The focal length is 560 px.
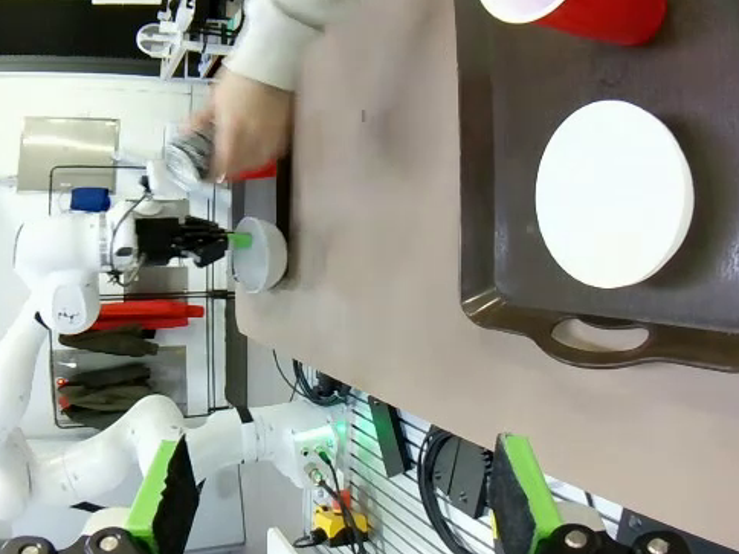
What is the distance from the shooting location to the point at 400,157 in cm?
63.4

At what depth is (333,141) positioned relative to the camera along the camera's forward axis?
78.8cm

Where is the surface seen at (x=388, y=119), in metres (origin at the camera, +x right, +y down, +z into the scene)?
(0.025, -0.189, 0.655)

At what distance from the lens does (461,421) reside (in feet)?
1.775

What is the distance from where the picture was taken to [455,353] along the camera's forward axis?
21.61 inches

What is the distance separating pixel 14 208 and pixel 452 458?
360.2 centimetres

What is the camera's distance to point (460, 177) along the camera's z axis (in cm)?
54.1

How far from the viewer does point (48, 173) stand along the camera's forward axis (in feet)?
10.836

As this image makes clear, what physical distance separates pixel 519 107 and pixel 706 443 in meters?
0.308

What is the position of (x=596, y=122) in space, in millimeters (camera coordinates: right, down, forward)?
(132, -89, 297)

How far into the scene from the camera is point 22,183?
3.232 meters

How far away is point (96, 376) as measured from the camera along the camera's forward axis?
3385 millimetres

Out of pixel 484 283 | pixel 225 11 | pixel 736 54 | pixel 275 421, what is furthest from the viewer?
pixel 225 11

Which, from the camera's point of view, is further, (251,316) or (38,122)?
(38,122)

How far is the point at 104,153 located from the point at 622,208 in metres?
3.797

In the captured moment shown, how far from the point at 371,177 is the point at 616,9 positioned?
1.459 ft

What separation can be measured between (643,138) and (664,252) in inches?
2.50

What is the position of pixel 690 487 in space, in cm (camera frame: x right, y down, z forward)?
(21.7, 13.6, 31.0)

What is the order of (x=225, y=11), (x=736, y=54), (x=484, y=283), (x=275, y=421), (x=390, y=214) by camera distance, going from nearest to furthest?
(x=736, y=54) < (x=484, y=283) < (x=390, y=214) < (x=275, y=421) < (x=225, y=11)

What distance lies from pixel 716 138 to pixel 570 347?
0.187 meters

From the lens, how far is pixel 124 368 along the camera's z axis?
3.461 metres

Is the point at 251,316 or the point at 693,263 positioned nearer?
the point at 693,263
